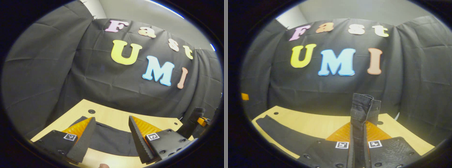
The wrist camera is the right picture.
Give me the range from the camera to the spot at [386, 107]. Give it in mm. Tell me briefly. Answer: The depth of the spot at [386, 107] is 697 mm.
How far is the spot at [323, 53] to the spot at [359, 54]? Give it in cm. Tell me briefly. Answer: The straight-line distance between the spot at [323, 53] and the spot at [359, 54] is 37.1 cm.
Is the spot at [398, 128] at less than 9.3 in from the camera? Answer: No.
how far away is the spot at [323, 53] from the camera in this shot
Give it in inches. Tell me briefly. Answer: The spot at [323, 53] has a depth from the camera of 29.1 in.
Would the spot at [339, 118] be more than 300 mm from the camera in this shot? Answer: Yes.
